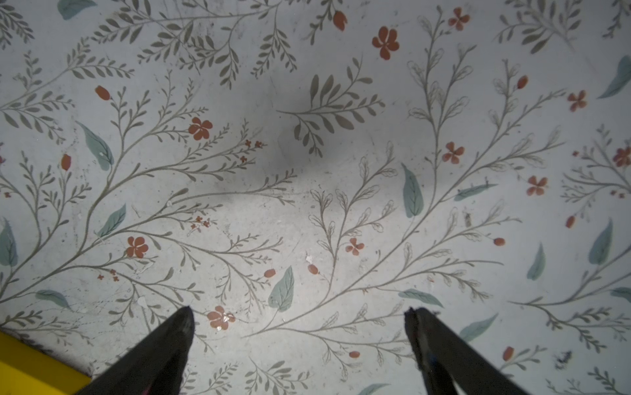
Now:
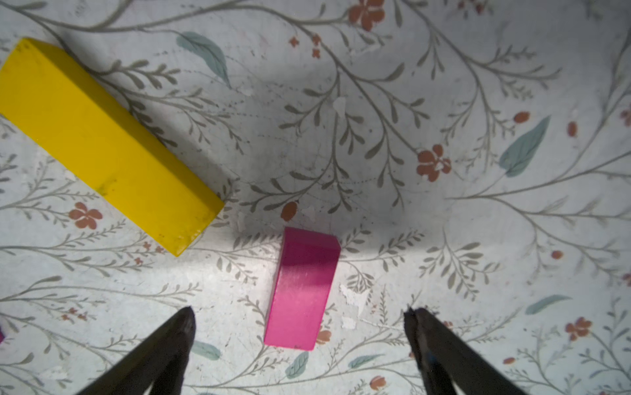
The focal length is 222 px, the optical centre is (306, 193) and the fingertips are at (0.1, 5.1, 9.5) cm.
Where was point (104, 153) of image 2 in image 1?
out of view
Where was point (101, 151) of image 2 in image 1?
out of view
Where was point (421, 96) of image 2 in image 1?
[192, 282]
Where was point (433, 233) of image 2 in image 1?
[243, 362]
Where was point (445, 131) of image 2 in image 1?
[219, 297]
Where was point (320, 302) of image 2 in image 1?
out of view
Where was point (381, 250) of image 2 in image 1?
[210, 383]
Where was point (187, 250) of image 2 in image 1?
out of view
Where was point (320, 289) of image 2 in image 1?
out of view
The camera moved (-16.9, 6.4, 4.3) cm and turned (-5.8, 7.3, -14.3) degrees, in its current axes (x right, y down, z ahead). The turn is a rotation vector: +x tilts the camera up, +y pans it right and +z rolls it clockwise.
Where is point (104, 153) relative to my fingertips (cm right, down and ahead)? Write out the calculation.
Match in image 1: out of view, so can't triangulate
Depth by eye ~ 9.1 cm
Right of the camera = (x - centre x) * depth / focal length = (104 - 306) * 9.1 / 222 = -8.3 cm
Down from the camera = (y - centre y) * depth / focal length = (153 - 193) * 9.1 / 222 = -1.6 cm
From the fingertips = (right, down, depth) - fingertips = (-8.3, -1.6, 9.1) - (0.1, 5.1, 9.5) = (-8.4, -6.7, -0.4) cm
Between the fingers? no
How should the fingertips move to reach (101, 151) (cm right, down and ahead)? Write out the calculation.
Match in image 1: out of view, so can't triangulate
Depth by eye ~ 9.1 cm
Right of the camera = (x - centre x) * depth / focal length = (101 - 306) * 9.1 / 222 = -8.4 cm
Down from the camera = (y - centre y) * depth / focal length = (151 - 193) * 9.1 / 222 = -1.7 cm
From the fingertips = (right, down, depth) - fingertips = (-8.4, -1.7, 9.1) - (0.1, 5.1, 9.5) = (-8.5, -6.8, -0.4) cm
Between the fingers? no
